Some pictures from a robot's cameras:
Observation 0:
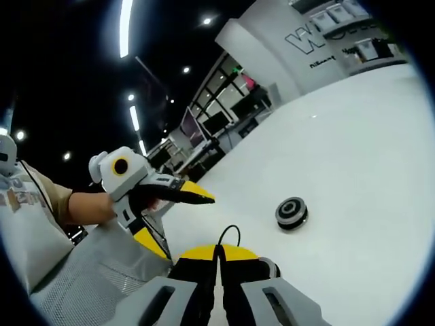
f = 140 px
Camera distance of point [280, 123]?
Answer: About 0.58 m.
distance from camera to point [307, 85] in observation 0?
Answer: Looks like 1.37 m.
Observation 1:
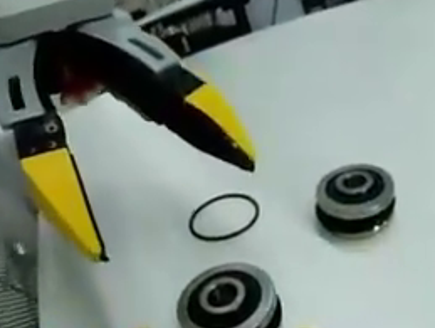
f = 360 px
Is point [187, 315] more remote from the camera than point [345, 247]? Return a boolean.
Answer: false
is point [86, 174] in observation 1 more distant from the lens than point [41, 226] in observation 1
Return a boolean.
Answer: true
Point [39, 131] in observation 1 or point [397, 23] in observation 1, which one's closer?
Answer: Point [39, 131] in observation 1, it seems.
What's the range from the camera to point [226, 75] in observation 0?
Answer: I'd estimate 2.80 m.
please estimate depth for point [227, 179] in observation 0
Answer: The camera is 0.44 m from point [227, 179] in observation 0.
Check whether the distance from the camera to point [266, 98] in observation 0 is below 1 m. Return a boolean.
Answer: false
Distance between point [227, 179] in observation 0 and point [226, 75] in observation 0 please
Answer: Roughly 3.28 m in a straight line.
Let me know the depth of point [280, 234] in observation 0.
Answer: That's 0.16 m.
